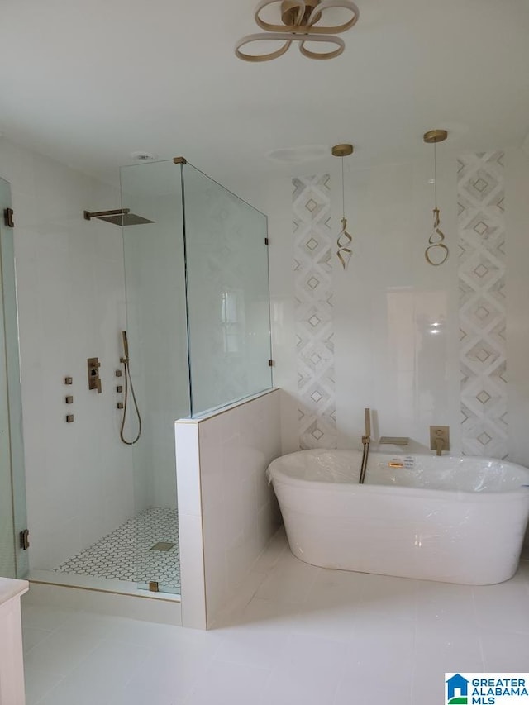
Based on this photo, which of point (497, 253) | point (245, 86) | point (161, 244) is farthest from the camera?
point (497, 253)

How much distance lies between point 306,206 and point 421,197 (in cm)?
83

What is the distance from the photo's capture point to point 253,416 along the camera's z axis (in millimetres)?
3307

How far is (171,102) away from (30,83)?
0.64 meters

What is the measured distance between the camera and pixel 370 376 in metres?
3.70

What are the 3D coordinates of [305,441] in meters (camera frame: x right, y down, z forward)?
(0.32, 0.69, 3.88)

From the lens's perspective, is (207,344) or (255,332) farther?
(255,332)

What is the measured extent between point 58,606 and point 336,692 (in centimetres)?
164

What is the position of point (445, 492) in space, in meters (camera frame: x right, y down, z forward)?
(1.01, 0.78, 2.82)

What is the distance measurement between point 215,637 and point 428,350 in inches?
89.2

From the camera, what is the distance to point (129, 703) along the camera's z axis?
80.0 inches

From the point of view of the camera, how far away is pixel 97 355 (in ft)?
11.8

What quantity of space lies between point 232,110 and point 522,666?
9.60 feet

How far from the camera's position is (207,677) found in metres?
2.19

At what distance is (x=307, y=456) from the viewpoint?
3.65 metres

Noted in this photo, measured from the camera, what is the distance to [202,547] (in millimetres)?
2557

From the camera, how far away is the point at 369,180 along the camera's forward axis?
3643mm

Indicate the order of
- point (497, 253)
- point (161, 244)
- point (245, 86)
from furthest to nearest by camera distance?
point (497, 253), point (161, 244), point (245, 86)

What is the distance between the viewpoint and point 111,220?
143 inches

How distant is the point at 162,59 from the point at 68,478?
2.56m

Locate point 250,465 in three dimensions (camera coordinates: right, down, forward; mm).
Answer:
(-93, 729, 3230)

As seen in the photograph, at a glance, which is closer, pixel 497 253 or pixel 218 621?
pixel 218 621

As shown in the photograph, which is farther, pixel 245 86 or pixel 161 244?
pixel 161 244
